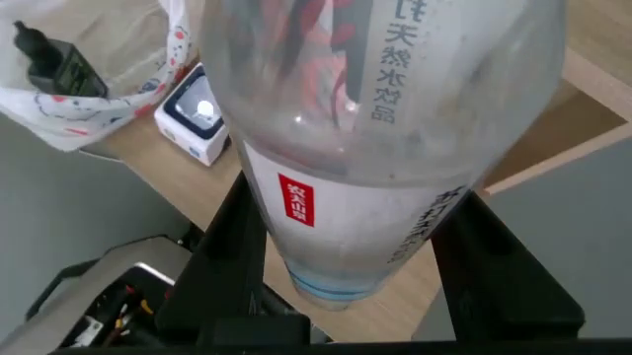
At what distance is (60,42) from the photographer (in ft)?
1.364

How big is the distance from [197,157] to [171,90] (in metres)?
0.108

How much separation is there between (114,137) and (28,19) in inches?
8.14

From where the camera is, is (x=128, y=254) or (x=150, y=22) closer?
(x=150, y=22)

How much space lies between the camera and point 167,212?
1.141 metres

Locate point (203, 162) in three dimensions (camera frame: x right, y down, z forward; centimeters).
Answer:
(-16.5, -2.1, 48.0)

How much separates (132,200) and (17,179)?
0.388 m

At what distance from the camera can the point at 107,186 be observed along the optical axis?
44.80 inches

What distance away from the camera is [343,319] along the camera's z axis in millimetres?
433

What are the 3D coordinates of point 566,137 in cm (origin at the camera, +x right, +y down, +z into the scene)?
(33.5, -5.2, 42.3)

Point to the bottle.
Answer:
(375, 147)

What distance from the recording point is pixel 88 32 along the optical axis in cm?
52.3

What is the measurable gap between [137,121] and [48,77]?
122 millimetres

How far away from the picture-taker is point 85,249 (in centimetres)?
105.3

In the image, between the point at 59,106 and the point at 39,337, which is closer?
the point at 59,106

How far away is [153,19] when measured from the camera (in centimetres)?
54.5

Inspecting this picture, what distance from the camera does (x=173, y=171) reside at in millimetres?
484

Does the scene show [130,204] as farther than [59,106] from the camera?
Yes
